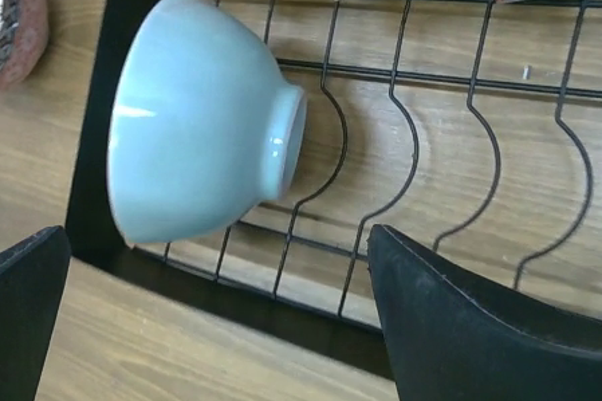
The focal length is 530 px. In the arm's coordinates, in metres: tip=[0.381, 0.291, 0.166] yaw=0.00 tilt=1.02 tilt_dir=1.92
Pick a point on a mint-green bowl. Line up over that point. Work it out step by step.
Mint-green bowl: pixel (193, 134)
Where the gripper would land: (360, 220)
Gap right in the image ≈ -0.033 m
Gap up in the image ≈ 0.037 m
Image right, in the arm's axes = (cos(yaw), sin(yaw)) = (cos(0.00), sin(0.00)) = (1.000, 0.000)
Image up, in the arm's axes = (-sin(yaw), cos(yaw)) = (0.000, 1.000)
Move = gap right × image right + gap up × image up = -0.033 × (1.000, 0.000) + 0.037 × (0.000, 1.000) = (-0.033, 0.037) m
Target = tip + move = (0.381, 0.291) + (-0.033, 0.037) = (0.348, 0.328) m
Length of the move = √((-0.033)² + 0.037²) = 0.050 m
Lined up already (within 0.02 m)? 0.050 ≥ 0.02, so no
